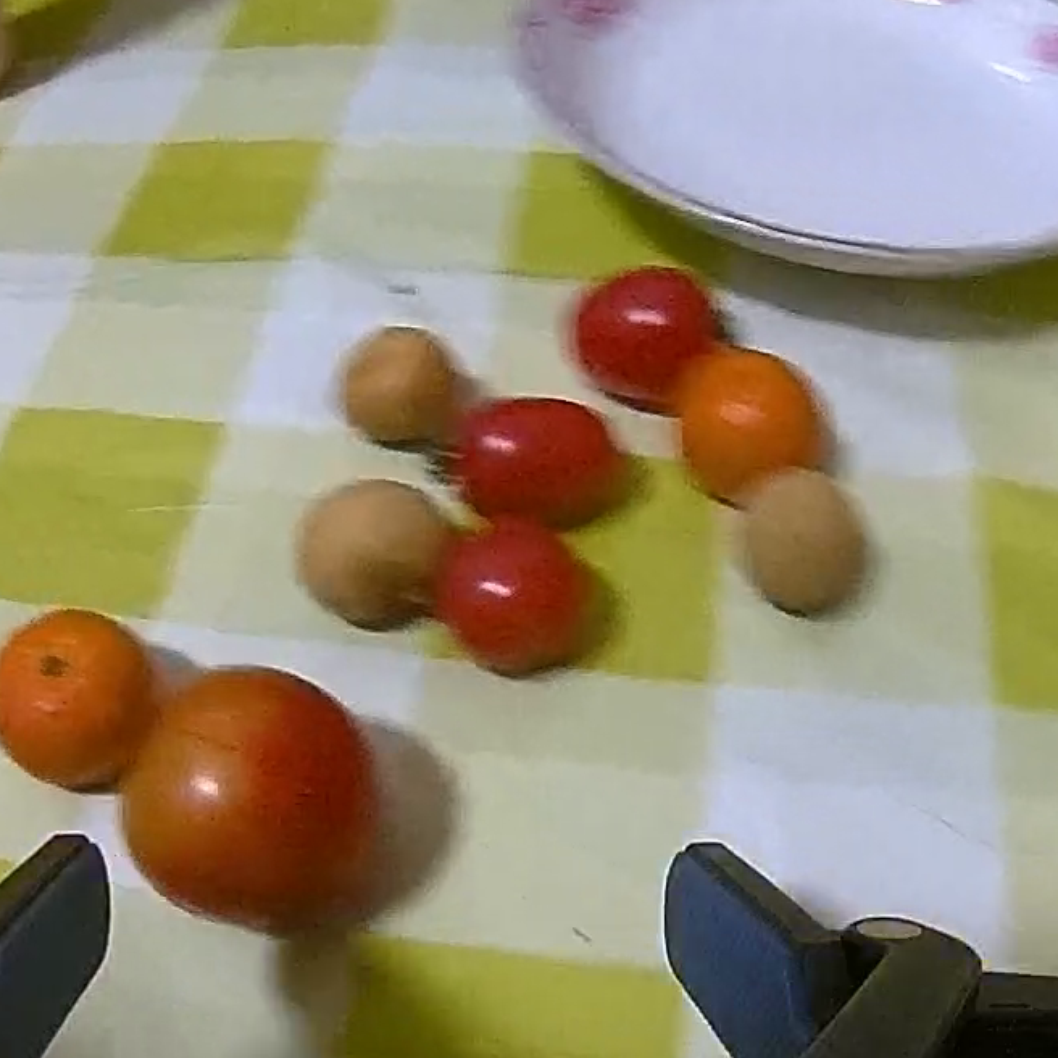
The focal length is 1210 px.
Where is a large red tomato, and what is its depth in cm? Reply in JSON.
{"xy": [252, 805], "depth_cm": 18.3}
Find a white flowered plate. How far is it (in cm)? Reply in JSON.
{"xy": [842, 92], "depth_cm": 31.9}
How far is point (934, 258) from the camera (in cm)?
24.2
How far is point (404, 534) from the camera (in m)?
0.228
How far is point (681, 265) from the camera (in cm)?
29.3
